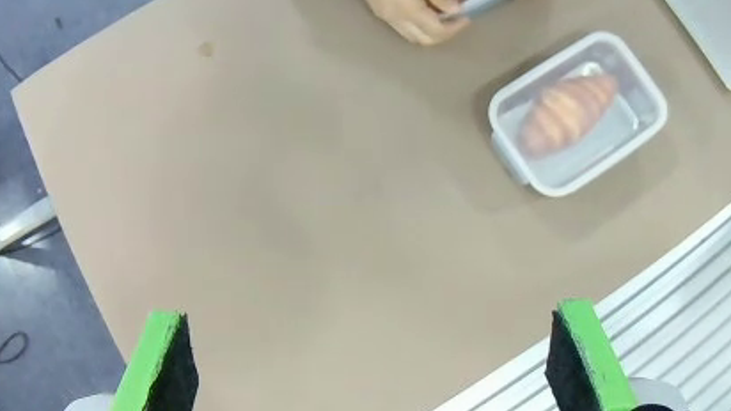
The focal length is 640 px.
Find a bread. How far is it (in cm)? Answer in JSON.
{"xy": [568, 108], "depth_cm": 69.4}
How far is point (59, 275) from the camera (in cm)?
158.1
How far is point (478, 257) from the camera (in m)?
0.701
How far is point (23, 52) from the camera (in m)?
1.745
